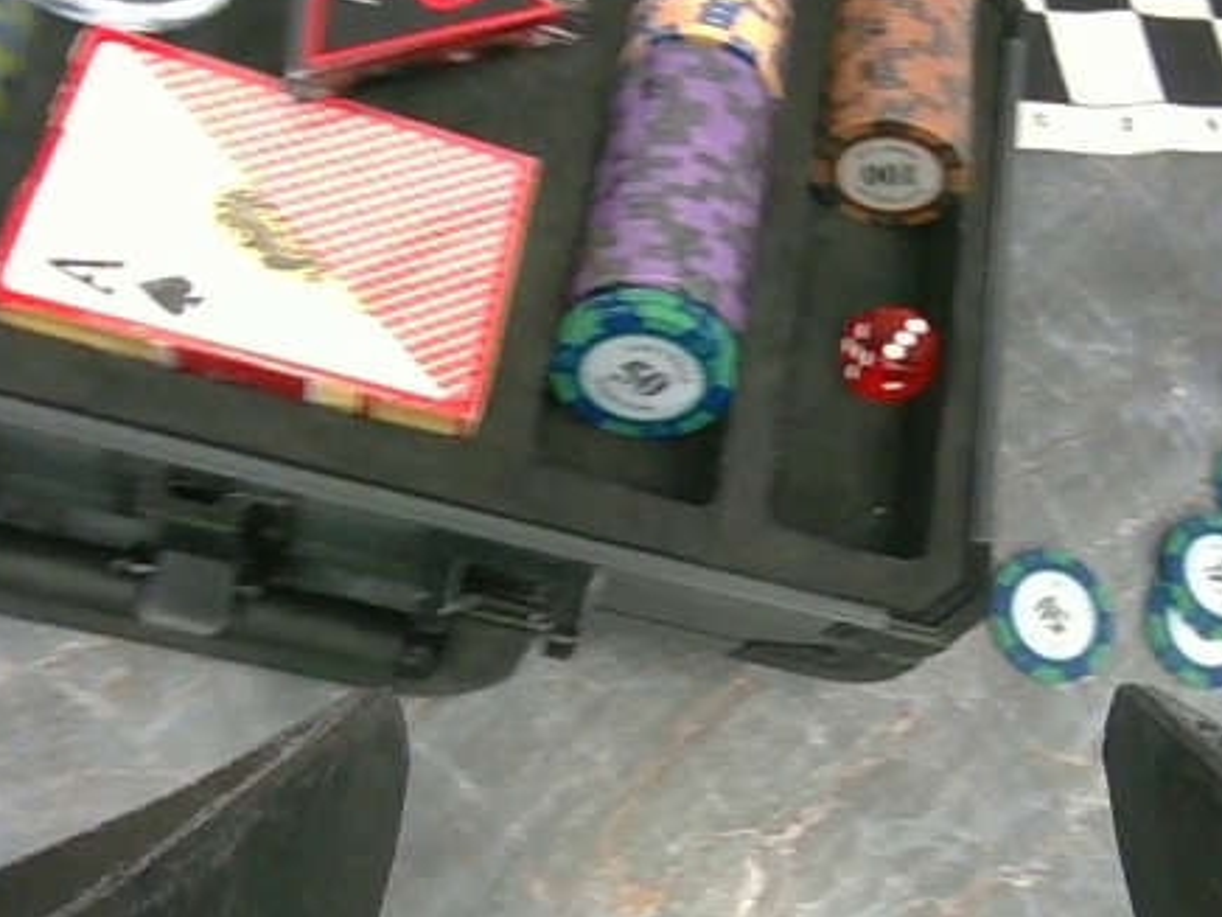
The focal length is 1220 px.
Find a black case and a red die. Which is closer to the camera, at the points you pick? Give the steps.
Black case: at (169, 508), depth ~ 22.5 cm
Red die: at (887, 340), depth ~ 29.7 cm
Comparison: 22.5 < 29.7
Answer: black case
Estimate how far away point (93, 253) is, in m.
0.23
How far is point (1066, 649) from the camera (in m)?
0.35
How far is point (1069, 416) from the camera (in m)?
0.38
